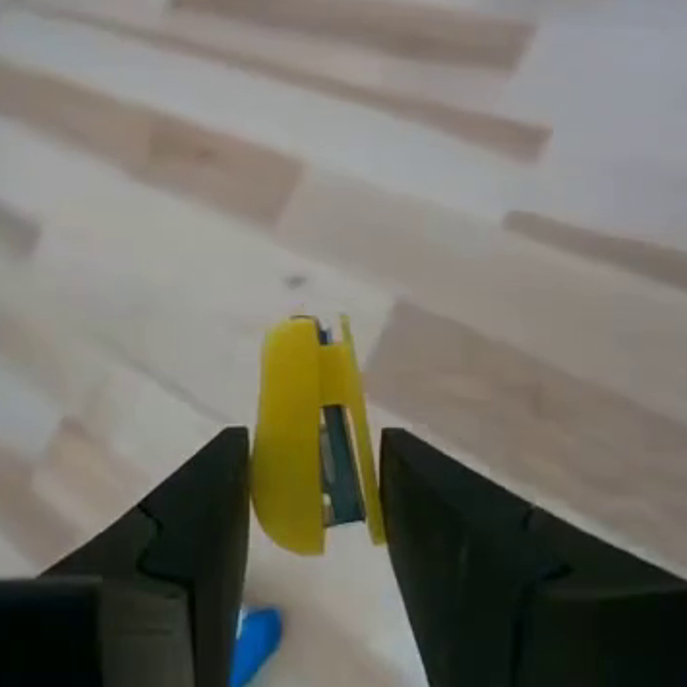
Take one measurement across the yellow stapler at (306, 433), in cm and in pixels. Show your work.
Physical size ≈ 4.0 cm
Edge pixels: (290, 320), (324, 552)
Apparent size = √((324 − 290)² + (552 − 320)²) = 234 px
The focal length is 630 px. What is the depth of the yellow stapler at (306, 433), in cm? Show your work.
Depth = focal length × physical size ÷ apparent size = 630 × 4.0 ÷ 234 = 10.8 cm
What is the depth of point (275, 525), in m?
0.104
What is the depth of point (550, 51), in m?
0.263
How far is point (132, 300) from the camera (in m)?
0.346
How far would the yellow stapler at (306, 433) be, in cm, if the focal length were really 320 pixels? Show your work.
Depth = focal length × physical size ÷ apparent size = 320 × 4.0 ÷ 234 = 5.5 cm
